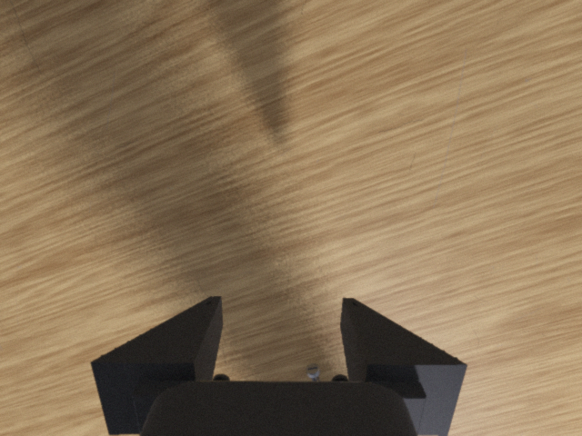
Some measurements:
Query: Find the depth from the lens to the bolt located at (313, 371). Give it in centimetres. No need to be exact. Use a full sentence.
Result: Along the camera's viewing axis, the bolt located at (313, 371) is 23 cm out.
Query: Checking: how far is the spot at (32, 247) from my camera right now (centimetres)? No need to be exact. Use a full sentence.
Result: The spot at (32, 247) has a depth from the camera of 20 cm.
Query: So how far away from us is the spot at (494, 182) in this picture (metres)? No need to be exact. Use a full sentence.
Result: In this image, the depth of the spot at (494, 182) is roughly 0.18 m.
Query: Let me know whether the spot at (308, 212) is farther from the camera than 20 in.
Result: no
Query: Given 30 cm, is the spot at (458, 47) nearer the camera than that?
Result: yes
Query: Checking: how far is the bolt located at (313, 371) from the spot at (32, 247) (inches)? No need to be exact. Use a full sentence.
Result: A string stretched from the bolt located at (313, 371) to the spot at (32, 247) would measure 7 in.
